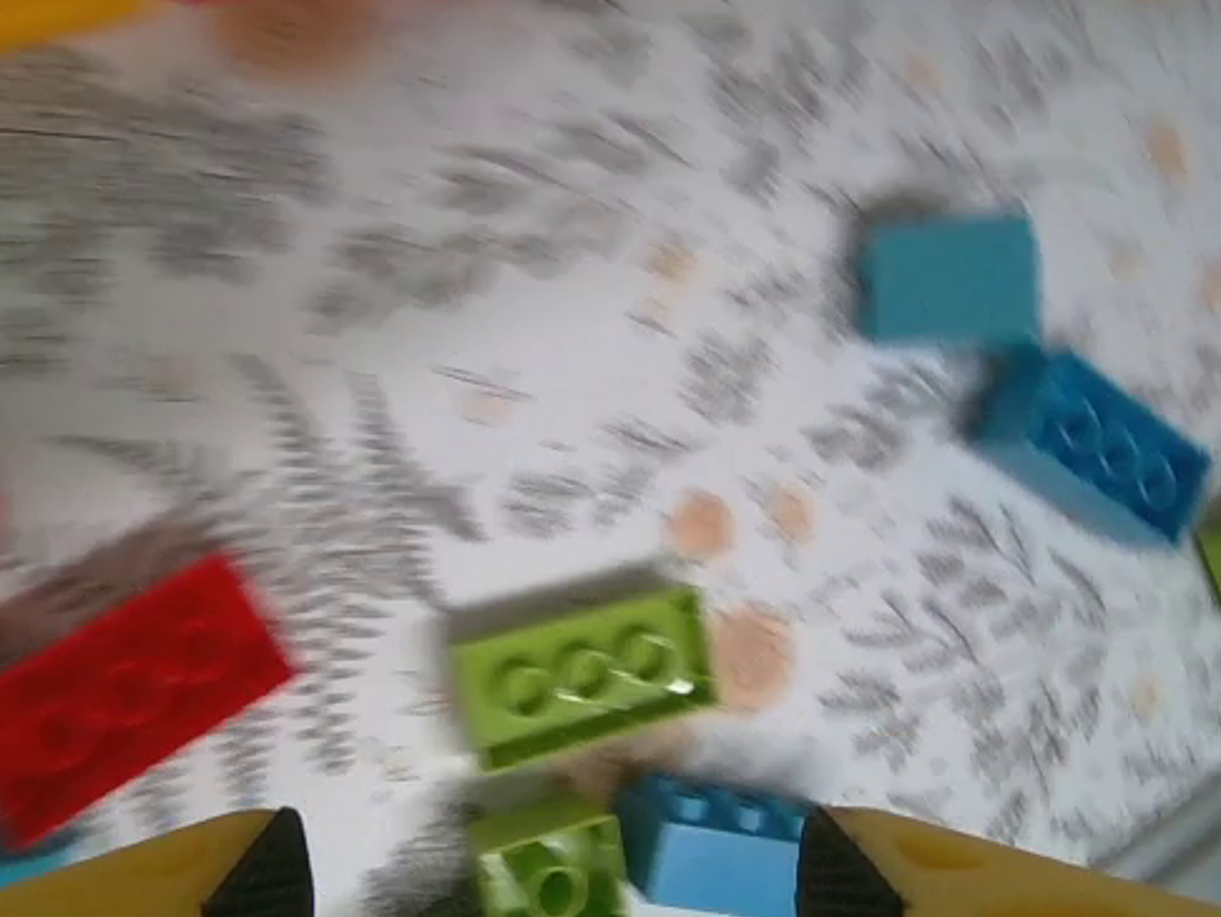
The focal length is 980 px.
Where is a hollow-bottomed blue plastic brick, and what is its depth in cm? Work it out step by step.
Location: (1084, 443)
Opposite edges: (1001, 385), (1191, 520)
Apparent size = √((1191 - 1001)² + (520 - 385)²) = 233 px
True size ≈ 6.8 cm
Depth = focal length × true size / apparent size = 980 × 6.8 / 233 = 28.6 cm
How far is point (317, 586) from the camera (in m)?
0.230
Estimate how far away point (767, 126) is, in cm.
26.4
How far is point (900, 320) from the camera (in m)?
0.258
